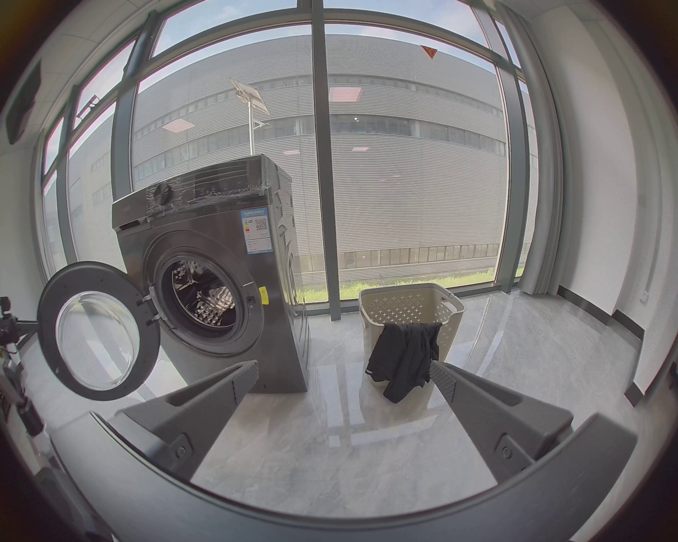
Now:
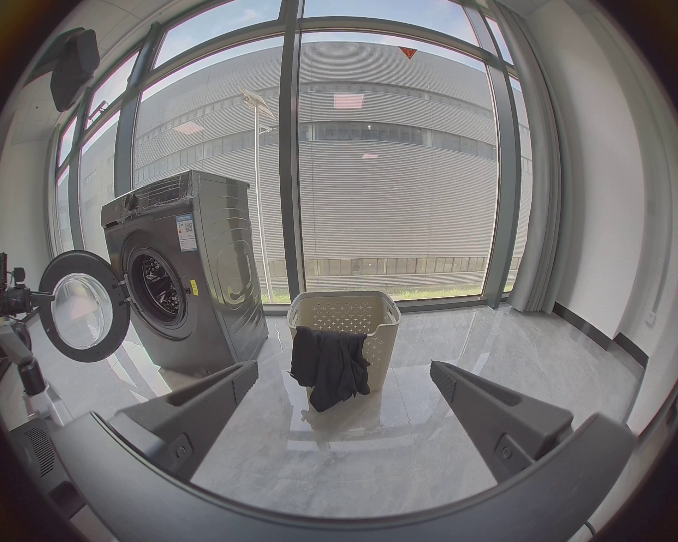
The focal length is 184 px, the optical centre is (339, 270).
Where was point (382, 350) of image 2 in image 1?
[449, 336]
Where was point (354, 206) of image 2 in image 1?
[388, 201]
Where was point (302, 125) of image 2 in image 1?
[335, 117]
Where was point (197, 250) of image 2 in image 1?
[273, 251]
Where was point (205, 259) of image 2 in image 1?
[279, 261]
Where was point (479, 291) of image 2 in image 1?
[491, 278]
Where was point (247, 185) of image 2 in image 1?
[291, 178]
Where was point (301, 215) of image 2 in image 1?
[335, 210]
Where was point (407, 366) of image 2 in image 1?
[452, 349]
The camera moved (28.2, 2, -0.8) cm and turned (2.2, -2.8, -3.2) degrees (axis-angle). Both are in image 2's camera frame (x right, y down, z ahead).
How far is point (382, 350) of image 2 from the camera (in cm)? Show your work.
Match in image 1: (449, 336)
Lens distortion: too large to triangulate
Estimated depth: about 58.6 cm
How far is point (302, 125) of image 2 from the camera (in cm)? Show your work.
Match in image 1: (335, 117)
Lens distortion: too large to triangulate
Estimated depth: about 87.3 cm
